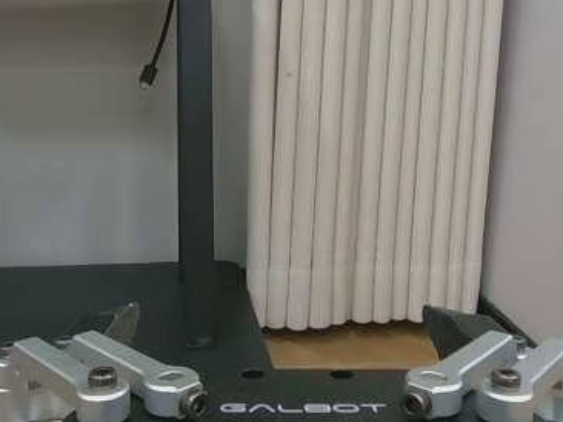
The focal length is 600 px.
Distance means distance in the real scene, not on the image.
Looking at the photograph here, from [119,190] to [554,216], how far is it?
2.267 feet

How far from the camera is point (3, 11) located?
3.040 ft

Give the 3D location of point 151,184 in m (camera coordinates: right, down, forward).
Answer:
(-0.229, -0.048, 1.046)

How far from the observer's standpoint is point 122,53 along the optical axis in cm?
97.5

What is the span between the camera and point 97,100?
0.991 metres

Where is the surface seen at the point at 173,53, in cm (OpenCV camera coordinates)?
(-18.2, -26.5, 98.9)

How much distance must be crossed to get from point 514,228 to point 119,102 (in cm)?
67.1

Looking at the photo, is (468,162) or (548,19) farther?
(468,162)

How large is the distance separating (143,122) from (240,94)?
17.3 centimetres

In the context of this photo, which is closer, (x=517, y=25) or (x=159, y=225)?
(x=517, y=25)

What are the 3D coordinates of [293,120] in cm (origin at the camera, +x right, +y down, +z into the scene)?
(1.6, -13.5, 89.7)

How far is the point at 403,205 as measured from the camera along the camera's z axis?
3.152ft

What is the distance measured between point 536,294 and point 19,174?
848 millimetres

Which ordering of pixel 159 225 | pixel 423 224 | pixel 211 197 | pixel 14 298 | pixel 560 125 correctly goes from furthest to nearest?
pixel 159 225 → pixel 423 224 → pixel 14 298 → pixel 560 125 → pixel 211 197

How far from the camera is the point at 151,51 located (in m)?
0.982

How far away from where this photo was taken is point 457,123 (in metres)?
0.934

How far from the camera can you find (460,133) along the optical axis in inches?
36.96

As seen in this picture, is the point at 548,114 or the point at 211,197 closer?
the point at 211,197

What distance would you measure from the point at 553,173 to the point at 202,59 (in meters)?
0.511

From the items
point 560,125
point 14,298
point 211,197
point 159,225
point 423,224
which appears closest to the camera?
point 211,197

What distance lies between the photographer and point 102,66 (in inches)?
38.42

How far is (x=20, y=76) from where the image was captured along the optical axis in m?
0.959

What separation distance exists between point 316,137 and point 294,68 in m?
0.108
